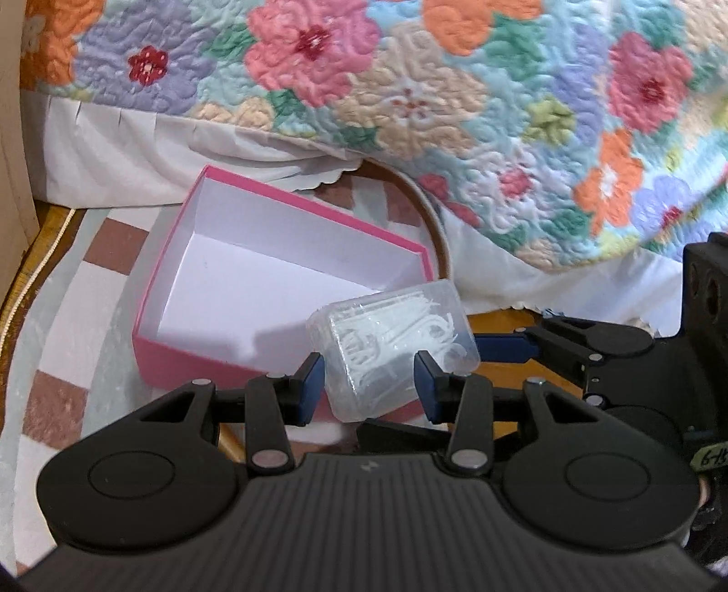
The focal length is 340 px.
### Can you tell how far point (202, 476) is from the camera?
2.0 inches

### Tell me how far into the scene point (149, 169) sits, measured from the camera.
12.7 inches

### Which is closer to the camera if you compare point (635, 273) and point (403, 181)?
point (403, 181)

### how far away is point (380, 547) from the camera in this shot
1.5 inches

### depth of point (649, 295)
19.7 inches

